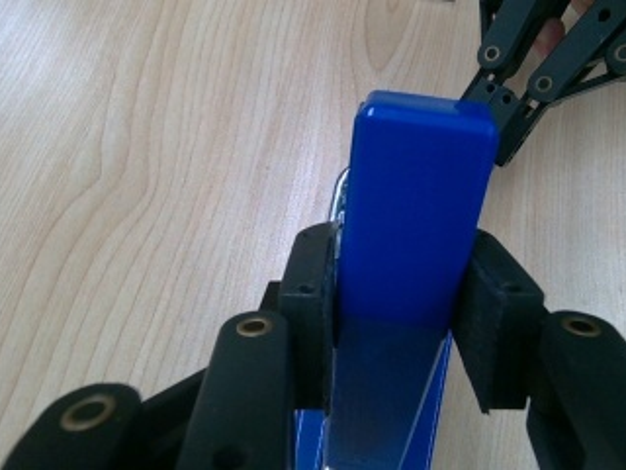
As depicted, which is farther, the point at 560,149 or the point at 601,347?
the point at 560,149

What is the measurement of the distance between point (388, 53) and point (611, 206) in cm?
12.6

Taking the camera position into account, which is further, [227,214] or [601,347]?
[227,214]

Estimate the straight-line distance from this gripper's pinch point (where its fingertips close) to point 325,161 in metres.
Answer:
0.094

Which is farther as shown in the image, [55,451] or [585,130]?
[585,130]

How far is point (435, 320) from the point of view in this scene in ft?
0.271

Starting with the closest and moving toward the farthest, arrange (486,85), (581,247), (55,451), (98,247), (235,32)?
1. (55,451)
2. (486,85)
3. (581,247)
4. (98,247)
5. (235,32)

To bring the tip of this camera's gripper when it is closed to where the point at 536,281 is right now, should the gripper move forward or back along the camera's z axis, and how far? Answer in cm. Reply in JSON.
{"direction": "forward", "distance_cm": 5.6}

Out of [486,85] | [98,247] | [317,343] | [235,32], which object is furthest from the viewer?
[235,32]

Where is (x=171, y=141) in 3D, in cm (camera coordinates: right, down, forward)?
(-6.7, -4.4, 20.7)

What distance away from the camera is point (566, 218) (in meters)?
0.175

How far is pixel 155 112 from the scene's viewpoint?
214mm

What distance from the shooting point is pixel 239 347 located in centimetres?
6.6

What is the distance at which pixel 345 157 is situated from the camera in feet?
0.641

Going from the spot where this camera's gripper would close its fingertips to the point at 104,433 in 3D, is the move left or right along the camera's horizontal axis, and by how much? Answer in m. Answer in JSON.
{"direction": "left", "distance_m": 0.045}

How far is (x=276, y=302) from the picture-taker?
80 mm

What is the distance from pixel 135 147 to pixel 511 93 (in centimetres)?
16.7

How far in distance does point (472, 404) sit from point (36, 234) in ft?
0.657

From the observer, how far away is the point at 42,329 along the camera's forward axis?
0.185 meters

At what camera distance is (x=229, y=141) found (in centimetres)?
20.4

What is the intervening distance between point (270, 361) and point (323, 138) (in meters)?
0.151

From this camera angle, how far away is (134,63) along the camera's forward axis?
22.5 centimetres

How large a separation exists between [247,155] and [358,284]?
0.134 meters

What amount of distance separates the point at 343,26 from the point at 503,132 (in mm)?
119

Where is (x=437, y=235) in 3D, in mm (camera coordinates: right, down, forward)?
(22, 0, 74)

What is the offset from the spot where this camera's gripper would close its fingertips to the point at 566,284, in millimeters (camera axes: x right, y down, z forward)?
(86, 13, 54)

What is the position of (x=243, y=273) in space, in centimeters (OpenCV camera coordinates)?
(-2.9, 1.6, 18.3)
